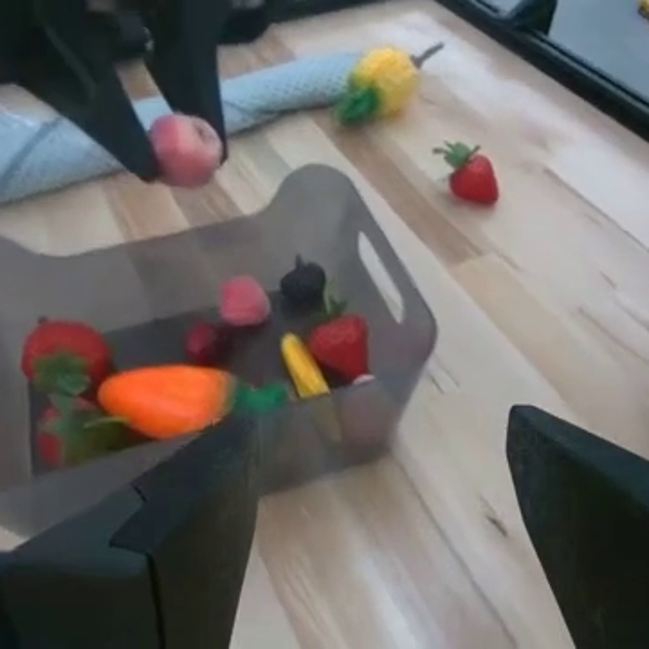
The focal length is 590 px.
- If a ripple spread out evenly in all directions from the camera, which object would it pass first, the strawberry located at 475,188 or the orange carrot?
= the orange carrot
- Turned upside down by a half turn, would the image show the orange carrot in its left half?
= no
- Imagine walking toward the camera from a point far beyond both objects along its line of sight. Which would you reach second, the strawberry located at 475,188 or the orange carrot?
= the orange carrot
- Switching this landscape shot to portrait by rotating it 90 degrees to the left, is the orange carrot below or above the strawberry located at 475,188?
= below
